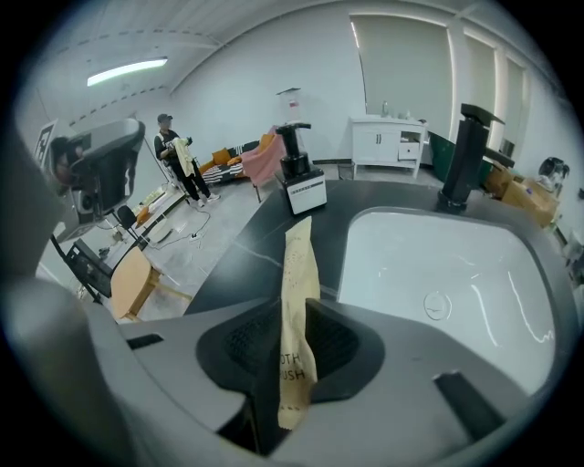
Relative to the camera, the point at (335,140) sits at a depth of 203 cm.
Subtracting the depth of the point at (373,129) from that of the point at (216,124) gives 99 cm.
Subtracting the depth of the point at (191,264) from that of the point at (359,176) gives 56 cm.
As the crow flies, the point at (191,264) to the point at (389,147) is 284 cm.
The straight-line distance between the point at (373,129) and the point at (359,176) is 68 cm.
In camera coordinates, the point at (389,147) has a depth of 145 cm.
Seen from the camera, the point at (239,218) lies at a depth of 170 cm.
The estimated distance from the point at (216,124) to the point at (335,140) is 256 cm.
